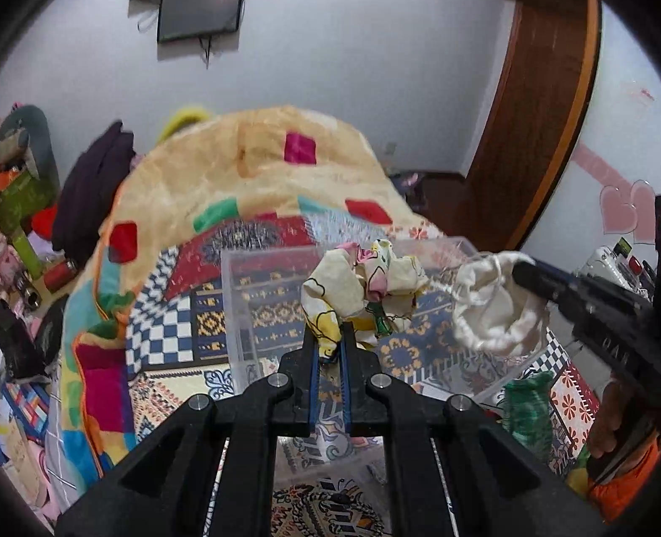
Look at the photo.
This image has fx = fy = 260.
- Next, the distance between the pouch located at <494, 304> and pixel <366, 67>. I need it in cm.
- roughly 154.7 cm
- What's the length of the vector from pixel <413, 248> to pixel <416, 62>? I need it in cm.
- Best guess: 165.0 cm.
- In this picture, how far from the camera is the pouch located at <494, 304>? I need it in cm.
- I'd estimate 16.2 cm.
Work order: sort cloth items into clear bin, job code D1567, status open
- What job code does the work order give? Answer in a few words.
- D1567
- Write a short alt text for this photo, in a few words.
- Black gripper holding a cloth item over a clear bin
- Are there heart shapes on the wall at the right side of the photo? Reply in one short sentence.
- Yes, there are pink hearts on the wall at the right.
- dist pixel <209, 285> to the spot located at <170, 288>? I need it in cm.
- ~7.0 cm
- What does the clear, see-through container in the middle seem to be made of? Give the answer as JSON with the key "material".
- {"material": "plastic"}
